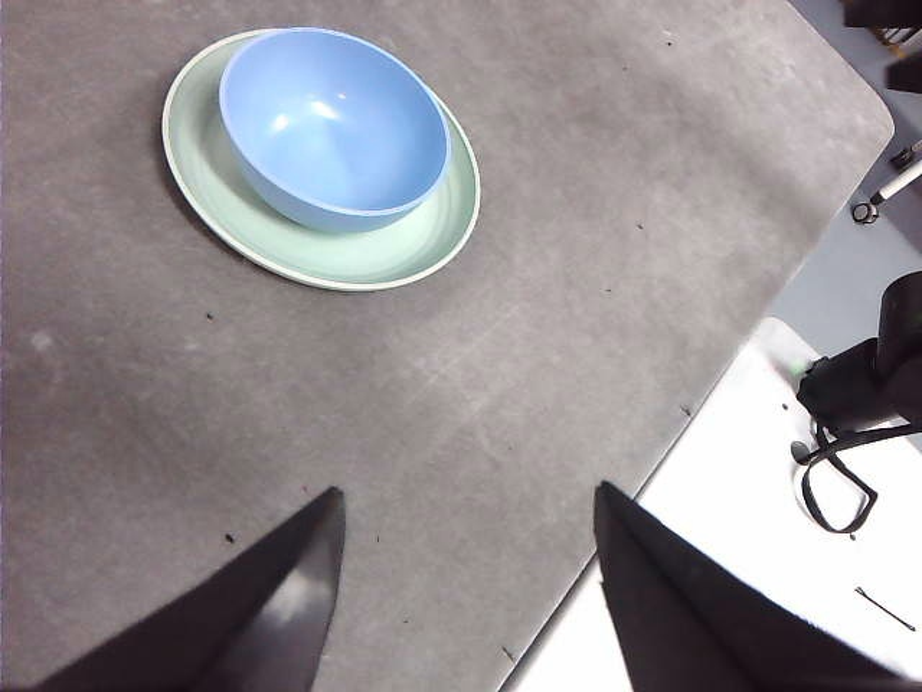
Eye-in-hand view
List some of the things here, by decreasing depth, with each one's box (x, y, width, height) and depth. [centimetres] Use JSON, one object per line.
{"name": "blue bowl", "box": [219, 27, 232, 205], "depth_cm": 43.7}
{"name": "light green plate", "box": [163, 30, 317, 261], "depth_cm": 39.3}

